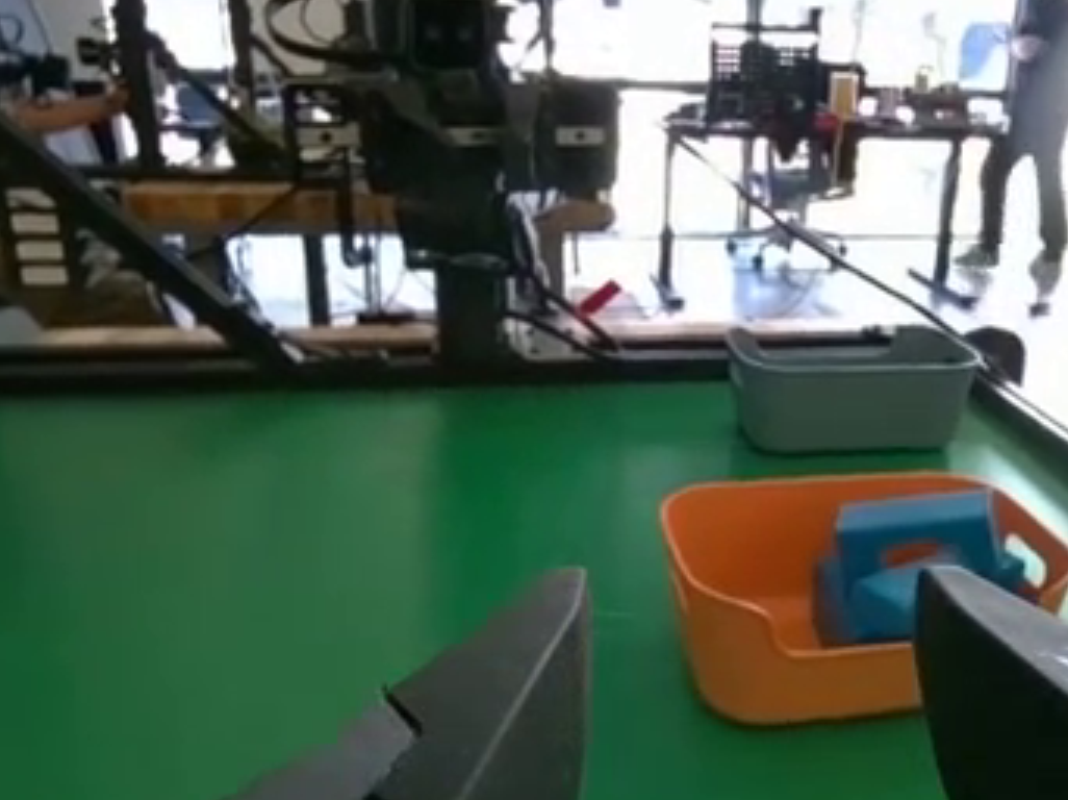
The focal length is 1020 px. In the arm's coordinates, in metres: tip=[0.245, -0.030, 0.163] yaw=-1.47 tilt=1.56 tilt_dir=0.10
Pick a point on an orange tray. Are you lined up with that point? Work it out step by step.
Orange tray: at (744, 529)
Where the gripper would land if it went straight down: below the picture
Gap right in the picture: about 0.021 m
Gap up in the picture: about 0.302 m
Picture right, in the arm's axes = (cos(yaw), sin(yaw)) = (cos(-1.47), sin(-1.47)) = (0.101, -0.995)
Picture up, in the arm's axes = (-sin(yaw), cos(yaw)) = (0.995, 0.101)
Move = gap right * picture right + gap up * picture up = 0.021 * (0.101, -0.995) + 0.302 * (0.995, 0.101) = (0.303, 0.010) m
Target = tip + move = (0.245, -0.030) + (0.303, 0.010) = (0.548, -0.020) m
Length of the move = sqrt(0.303^2 + 0.010^2) = 0.303 m
Lined up (within 0.02 m)? 0.303 >= 0.02, so no
